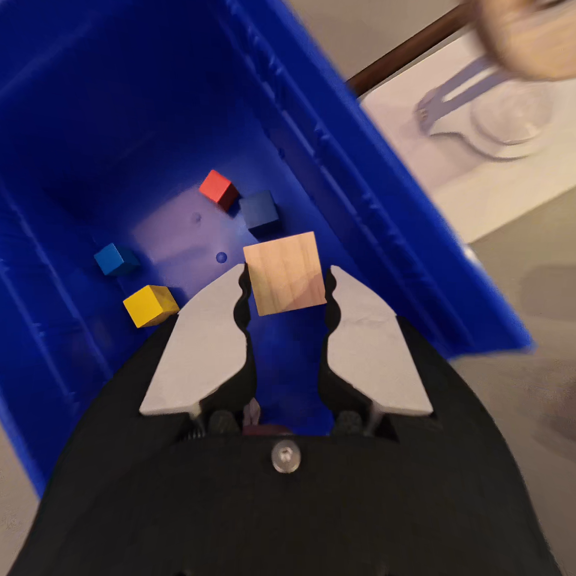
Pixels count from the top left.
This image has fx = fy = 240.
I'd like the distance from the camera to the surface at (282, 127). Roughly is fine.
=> 0.17 metres
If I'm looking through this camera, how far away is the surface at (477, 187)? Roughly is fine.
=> 0.22 metres
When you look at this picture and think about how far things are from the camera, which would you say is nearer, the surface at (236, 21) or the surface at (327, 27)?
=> the surface at (236, 21)
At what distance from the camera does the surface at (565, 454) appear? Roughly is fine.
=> 0.20 metres
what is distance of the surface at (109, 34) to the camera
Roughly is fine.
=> 0.15 metres
